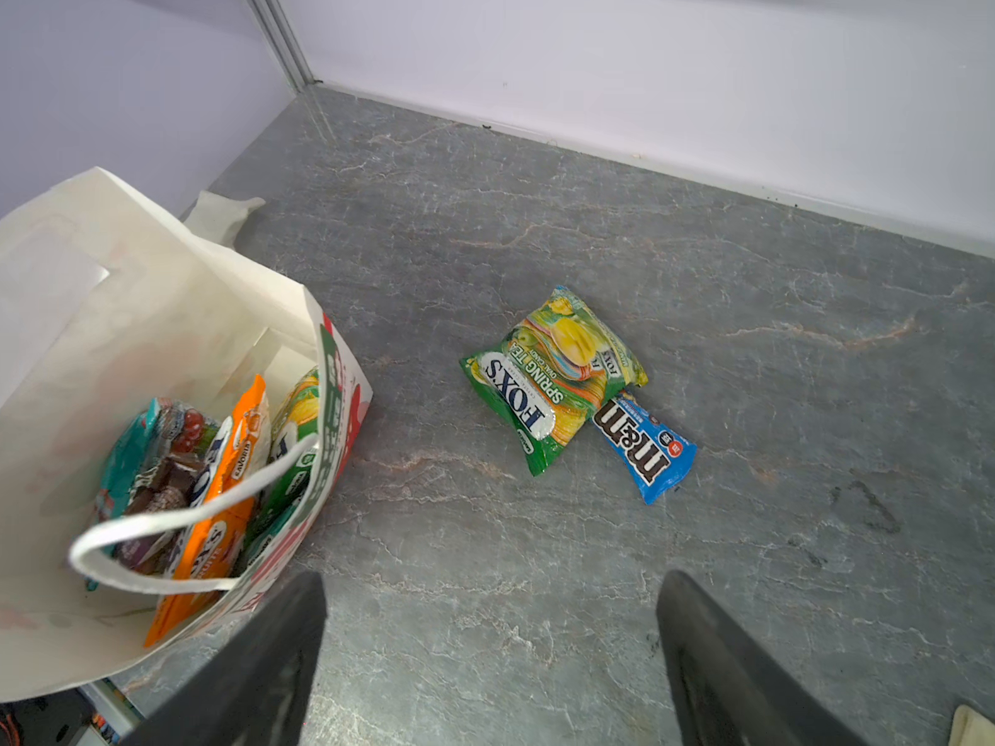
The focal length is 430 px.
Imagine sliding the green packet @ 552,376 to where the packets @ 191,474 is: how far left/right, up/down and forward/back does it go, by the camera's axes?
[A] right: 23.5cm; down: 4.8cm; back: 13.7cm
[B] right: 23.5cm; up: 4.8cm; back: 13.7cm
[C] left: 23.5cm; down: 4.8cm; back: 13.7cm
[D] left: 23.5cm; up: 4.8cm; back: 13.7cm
[C] left: 23.5cm; down: 4.8cm; back: 13.7cm
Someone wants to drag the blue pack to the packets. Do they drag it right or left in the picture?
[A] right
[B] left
[B] left
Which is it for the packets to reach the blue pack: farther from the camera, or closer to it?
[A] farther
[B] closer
[A] farther
